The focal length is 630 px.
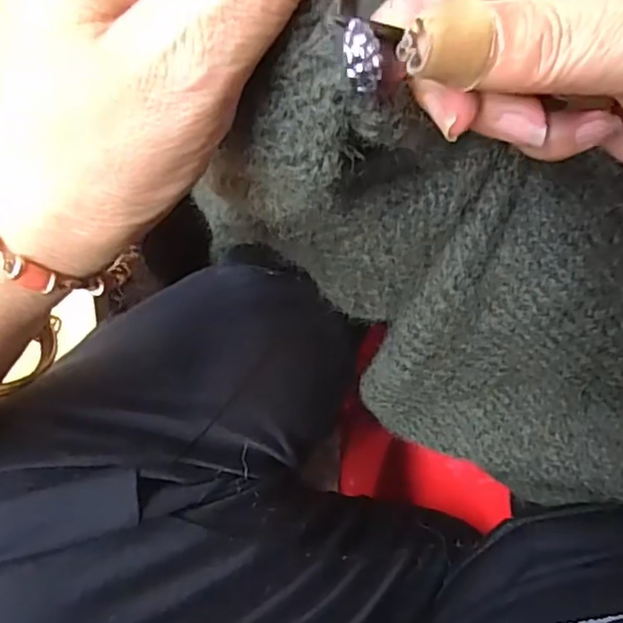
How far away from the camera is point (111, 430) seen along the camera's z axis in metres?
0.214

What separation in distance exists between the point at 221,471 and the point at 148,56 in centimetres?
15.0

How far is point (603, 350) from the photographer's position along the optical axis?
28.3 cm

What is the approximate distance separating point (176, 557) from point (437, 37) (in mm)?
169

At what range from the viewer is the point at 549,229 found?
0.257 metres

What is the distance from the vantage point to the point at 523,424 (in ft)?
1.089

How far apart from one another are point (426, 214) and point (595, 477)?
0.573ft

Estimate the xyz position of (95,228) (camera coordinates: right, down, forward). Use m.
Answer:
(-0.048, -0.018, 0.144)

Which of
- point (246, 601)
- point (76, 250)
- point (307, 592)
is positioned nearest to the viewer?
point (76, 250)

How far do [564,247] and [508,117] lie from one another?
99 mm

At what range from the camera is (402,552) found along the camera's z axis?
31.9cm

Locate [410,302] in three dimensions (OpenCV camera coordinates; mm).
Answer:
(44, -4, 276)

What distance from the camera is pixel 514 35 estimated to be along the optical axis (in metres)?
0.144

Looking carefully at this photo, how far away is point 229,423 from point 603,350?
17.2 centimetres

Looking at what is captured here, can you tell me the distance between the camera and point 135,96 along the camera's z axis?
0.412ft

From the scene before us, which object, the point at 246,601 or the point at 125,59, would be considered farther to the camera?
the point at 246,601

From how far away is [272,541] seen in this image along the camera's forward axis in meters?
0.236

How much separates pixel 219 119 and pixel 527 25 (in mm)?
73

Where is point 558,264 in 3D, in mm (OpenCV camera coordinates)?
(104, -19, 261)

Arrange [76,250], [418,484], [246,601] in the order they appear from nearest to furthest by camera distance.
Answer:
[76,250] < [246,601] < [418,484]

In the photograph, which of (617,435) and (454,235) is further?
(617,435)

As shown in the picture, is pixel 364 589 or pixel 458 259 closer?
pixel 458 259

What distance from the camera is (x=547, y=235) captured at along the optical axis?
258 mm
